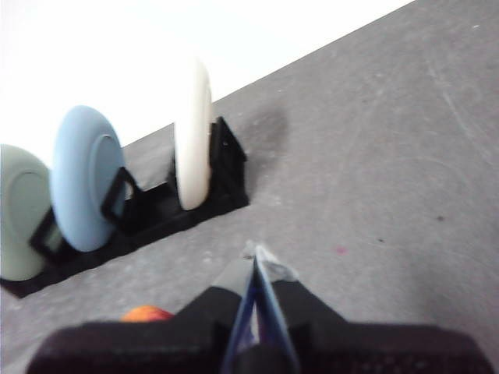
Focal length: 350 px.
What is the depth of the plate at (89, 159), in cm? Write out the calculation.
Physical size ~ 17.8 cm
Edges: (75, 248), (95, 110)
Apparent size = sqrt((95 - 75)**2 + (248 - 110)**2) = 139 px
Depth = focal length * physical size / apparent size = 350 * 17.8 / 139 = 44.8 cm
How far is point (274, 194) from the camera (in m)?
0.44
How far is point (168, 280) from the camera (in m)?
0.41
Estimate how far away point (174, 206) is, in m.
0.52
